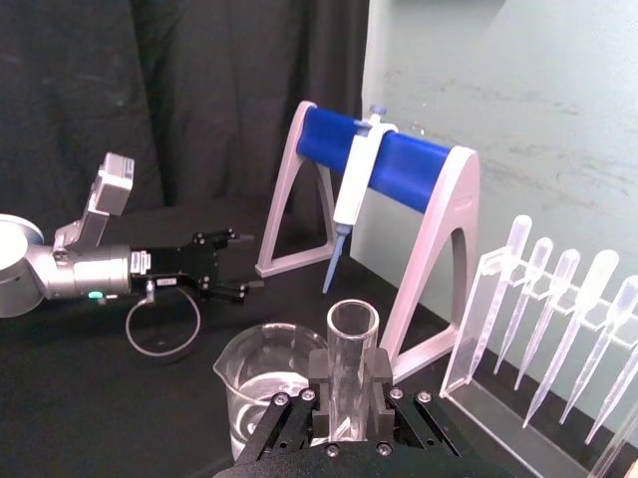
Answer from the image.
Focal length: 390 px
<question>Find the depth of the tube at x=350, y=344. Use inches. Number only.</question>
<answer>5.2</answer>
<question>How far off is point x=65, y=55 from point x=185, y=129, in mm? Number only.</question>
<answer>237</answer>
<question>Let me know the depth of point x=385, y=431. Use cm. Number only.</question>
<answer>13.6</answer>
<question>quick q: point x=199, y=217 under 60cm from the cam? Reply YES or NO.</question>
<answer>NO</answer>
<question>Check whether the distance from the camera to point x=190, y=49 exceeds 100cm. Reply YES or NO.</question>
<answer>NO</answer>
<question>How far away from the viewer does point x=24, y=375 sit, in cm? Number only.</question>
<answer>44.1</answer>
